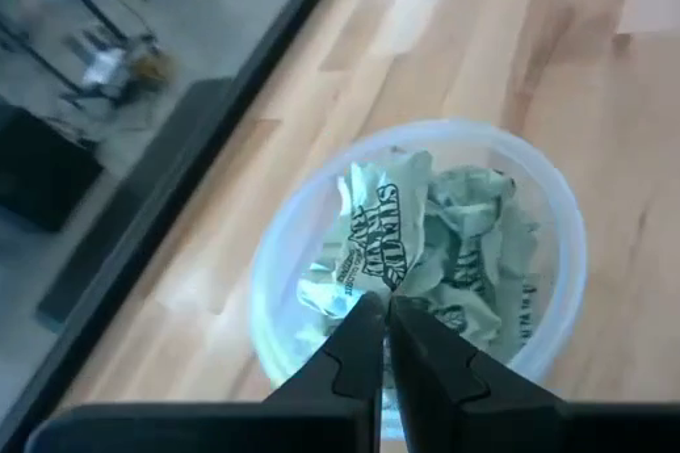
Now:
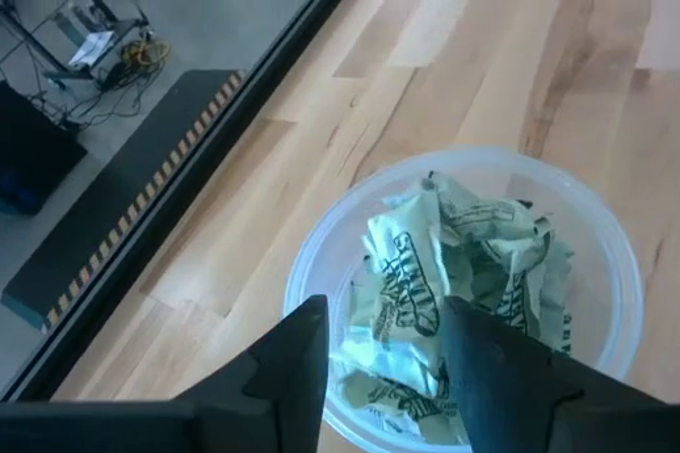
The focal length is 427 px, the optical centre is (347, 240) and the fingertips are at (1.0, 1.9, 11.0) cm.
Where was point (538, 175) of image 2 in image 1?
[509, 149]
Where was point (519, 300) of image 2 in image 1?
[475, 265]
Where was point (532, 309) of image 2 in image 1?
[488, 276]
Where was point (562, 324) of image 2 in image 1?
[521, 294]
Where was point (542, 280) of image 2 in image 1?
[499, 248]
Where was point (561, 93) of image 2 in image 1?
[541, 66]
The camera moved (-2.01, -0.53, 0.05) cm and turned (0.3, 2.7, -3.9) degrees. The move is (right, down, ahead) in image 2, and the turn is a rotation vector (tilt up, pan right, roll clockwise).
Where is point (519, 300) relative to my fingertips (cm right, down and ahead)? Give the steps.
In image 1: (475, 265)
Lens distortion: small
Without the rotation = (475, 265) rotated by (-0.3, -2.7, 3.9) degrees = (451, 275)
Shift in x = 451 - 519 = -68 px
Pixels from centre = 451 - 347 = 104 px
Depth = (focal length * move right - pixels from centre * move ahead) / shift = (427 * (-2.01) - 104 * 0.05) / (-68) = (-858.27 - 5.2) / (-68) = -863.47 / (-68) = 12.7 cm
Right of the camera = (x - centre x) * depth / focal length = (519 - 347) * 12.7 / 427 = 5.1 cm
Down from the camera = (y - centre y) * depth / focal length = (300 - 240) * 12.7 / 427 = 1.8 cm
From the fingertips = (right, down, depth) - fingertips = (5.1, 1.8, 12.7) - (1.0, 1.9, 11.0) = (4.1, -0.1, 1.7) cm
Is that point where the fingertips would close? no
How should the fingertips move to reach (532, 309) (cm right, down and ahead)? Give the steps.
In image 1: (488, 276)
Lens distortion: small
Without the rotation = (488, 276) rotated by (-0.3, -2.7, 3.9) degrees = (463, 286)
Shift in x = 463 - 532 = -69 px
Pixels from centre = 463 - 347 = 116 px
Depth = (focal length * move right - pixels from centre * move ahead) / shift = (427 * (-2.01) - 116 * 0.05) / (-69) = (-858.27 - 5.8) / (-69) = -864.07 / (-69) = 12.5 cm
Right of the camera = (x - centre x) * depth / focal length = (532 - 347) * 12.5 / 427 = 5.4 cm
Down from the camera = (y - centre y) * depth / focal length = (309 - 240) * 12.5 / 427 = 2.0 cm
From the fingertips = (right, down, depth) - fingertips = (5.4, 2.0, 12.5) - (1.0, 1.9, 11.0) = (4.4, 0.1, 1.5) cm
Is that point where the fingertips would close? maybe
